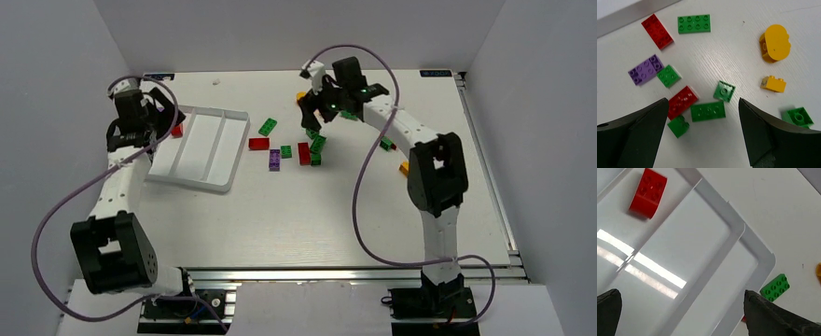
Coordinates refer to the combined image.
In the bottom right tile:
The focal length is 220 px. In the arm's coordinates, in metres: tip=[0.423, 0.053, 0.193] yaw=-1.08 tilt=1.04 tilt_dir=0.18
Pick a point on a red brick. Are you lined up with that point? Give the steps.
Red brick: at (648, 191)
Spot straight below the gripper: (628, 290)
Offset right in the image ~ 0.014 m
Offset up in the image ~ 0.125 m
Image right, in the arm's axes = (cos(yaw), sin(yaw)) = (cos(-1.08), sin(-1.08)) = (0.471, -0.882)
Image up, in the arm's axes = (-sin(yaw), cos(yaw)) = (0.882, 0.471)
Move = offset right * image right + offset up * image up = 0.014 * (0.471, -0.882) + 0.125 * (0.882, 0.471) = (0.117, 0.047) m
New position = tip + move = (0.423, 0.053) + (0.117, 0.047) = (0.540, 0.100) m
Length of the move = sqrt(0.117**2 + 0.047**2) = 0.126 m
Lined up (within 0.02 m)? 0.126 >= 0.02, so no
